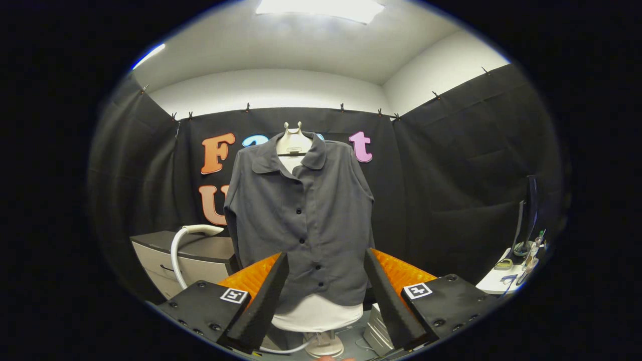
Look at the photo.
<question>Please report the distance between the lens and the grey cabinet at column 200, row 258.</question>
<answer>354 millimeters</answer>
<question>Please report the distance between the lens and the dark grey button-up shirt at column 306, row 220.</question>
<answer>456 millimeters</answer>
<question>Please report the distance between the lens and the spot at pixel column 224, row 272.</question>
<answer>359 millimeters</answer>
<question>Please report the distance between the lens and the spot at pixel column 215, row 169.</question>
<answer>1029 millimeters</answer>
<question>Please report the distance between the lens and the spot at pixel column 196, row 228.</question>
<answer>540 millimeters</answer>
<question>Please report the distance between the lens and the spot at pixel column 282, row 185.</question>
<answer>475 millimeters</answer>
